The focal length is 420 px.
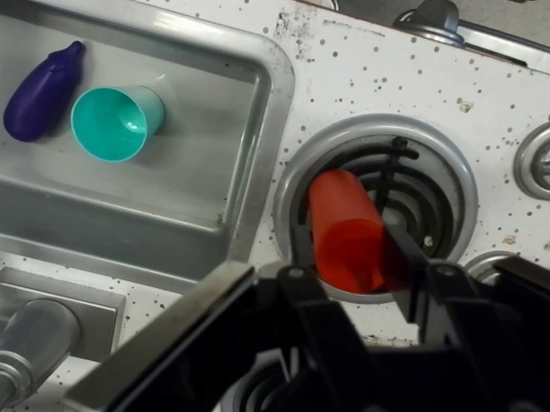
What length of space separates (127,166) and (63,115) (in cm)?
6.3

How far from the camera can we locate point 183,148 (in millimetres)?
341

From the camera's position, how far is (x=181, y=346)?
0.09 m

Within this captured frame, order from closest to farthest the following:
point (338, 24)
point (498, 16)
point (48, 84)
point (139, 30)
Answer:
point (338, 24) < point (139, 30) < point (48, 84) < point (498, 16)

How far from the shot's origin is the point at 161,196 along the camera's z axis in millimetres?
356

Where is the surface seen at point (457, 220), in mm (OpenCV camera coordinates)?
(115, 9, 263)

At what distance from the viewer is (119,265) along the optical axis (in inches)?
11.86

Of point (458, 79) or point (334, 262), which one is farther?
point (458, 79)

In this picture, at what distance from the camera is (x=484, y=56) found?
0.24 meters

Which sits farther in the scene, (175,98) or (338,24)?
(175,98)

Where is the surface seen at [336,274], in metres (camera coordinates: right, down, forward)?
(0.025, 0.028, 0.168)

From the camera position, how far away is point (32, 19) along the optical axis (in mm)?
317

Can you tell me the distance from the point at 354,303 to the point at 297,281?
0.18 meters

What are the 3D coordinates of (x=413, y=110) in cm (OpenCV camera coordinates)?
(8.3, -5.8, 25.1)

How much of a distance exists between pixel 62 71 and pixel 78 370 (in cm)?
23.3

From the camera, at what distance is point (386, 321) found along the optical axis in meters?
0.30

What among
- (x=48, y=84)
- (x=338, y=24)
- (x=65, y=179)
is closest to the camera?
(x=338, y=24)

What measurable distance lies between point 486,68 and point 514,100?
27 millimetres

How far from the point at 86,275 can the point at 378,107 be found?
9.28 inches

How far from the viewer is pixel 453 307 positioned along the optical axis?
0.320ft

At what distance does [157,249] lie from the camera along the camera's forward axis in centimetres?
32.6

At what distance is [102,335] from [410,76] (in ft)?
0.90

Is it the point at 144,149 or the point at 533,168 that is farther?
the point at 144,149
